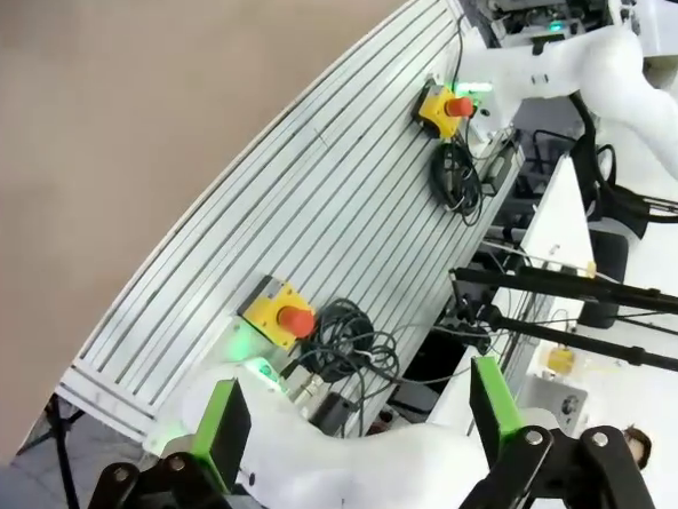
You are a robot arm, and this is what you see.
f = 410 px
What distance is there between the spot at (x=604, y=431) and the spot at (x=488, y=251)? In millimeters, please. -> 949 millimeters
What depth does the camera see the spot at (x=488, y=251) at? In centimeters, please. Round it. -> 98 centimeters
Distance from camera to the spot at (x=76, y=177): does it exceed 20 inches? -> nope
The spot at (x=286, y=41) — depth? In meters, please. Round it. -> 0.42 meters
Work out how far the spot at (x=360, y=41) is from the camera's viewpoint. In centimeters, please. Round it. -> 66 centimeters
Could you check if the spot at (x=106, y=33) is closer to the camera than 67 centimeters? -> yep
